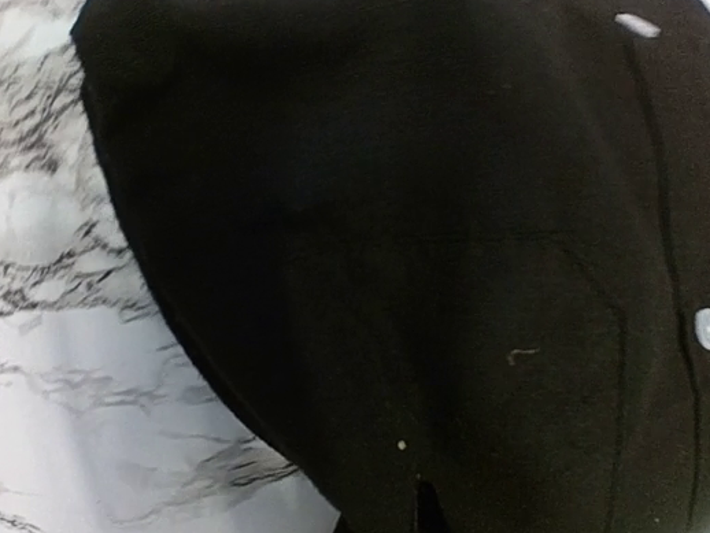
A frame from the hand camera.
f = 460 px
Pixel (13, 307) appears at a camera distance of 0.092 metres.
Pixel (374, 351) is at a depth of 0.101 metres.
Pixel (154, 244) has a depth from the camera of 0.093 metres.
